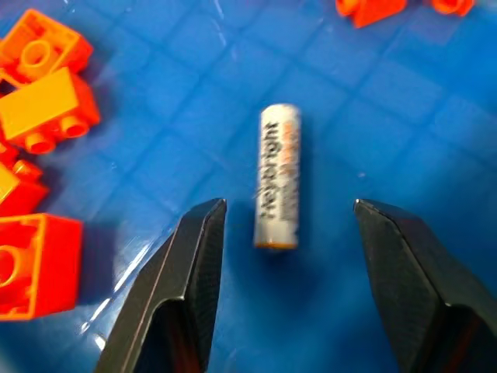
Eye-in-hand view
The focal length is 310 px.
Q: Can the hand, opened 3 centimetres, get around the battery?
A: yes
